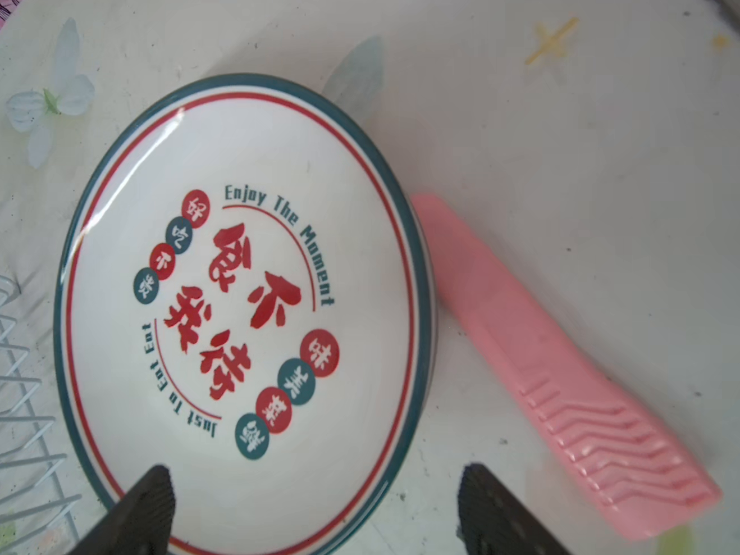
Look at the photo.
Q: lateral offset of the plates located at (249, 293) from the gripper fingers in mm? Return JSON. Positive means right.
A: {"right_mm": -30}
Q: How far forward is the plates located at (249, 293), measured from the fingertips along where the gripper points in mm? Return JSON.
A: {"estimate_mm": 93}
